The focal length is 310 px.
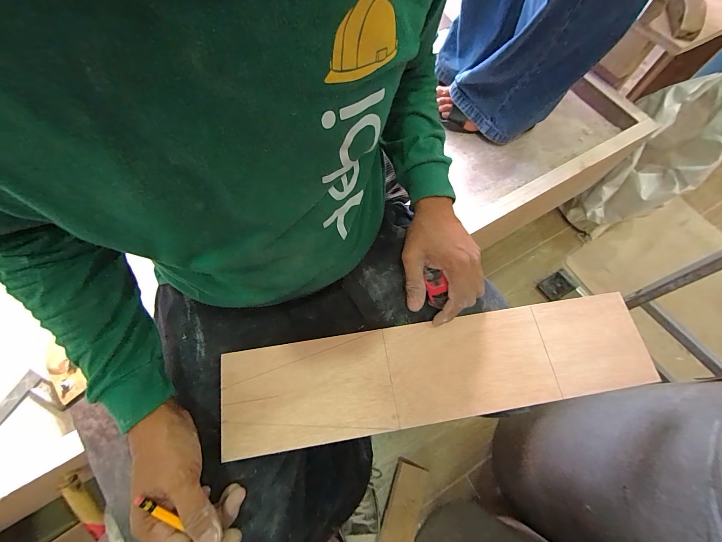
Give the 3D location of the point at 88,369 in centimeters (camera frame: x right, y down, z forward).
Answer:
(-27.3, 9.9, 31.3)

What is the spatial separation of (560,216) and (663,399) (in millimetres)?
819

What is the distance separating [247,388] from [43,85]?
1.047ft

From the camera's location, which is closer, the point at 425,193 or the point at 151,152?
the point at 151,152

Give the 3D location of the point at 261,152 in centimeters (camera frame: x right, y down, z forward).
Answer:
(-7.7, -9.2, 24.3)

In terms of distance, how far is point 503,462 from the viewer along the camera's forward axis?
0.806 m

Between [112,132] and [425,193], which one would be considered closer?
[112,132]

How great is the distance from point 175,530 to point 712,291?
62.53 inches

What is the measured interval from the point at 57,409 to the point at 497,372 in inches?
27.37

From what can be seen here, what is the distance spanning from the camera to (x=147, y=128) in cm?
19.6

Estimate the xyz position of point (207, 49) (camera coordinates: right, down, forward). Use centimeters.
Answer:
(-8.7, -12.5, 17.6)

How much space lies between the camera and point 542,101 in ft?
2.204

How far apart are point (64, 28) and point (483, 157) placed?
0.755 metres

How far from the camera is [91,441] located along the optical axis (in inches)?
18.29

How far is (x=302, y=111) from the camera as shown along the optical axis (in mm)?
231

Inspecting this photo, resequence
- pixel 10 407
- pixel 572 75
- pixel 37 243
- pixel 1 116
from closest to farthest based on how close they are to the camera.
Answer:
1. pixel 1 116
2. pixel 37 243
3. pixel 10 407
4. pixel 572 75

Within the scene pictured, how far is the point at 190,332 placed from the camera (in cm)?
41.3

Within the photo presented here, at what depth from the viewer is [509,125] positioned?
2.347ft

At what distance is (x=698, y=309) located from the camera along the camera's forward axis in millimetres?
1087

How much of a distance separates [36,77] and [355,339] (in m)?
0.345

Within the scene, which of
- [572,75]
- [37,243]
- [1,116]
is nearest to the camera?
[1,116]

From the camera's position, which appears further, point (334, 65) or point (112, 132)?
point (334, 65)

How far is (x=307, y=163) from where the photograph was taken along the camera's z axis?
27.2cm
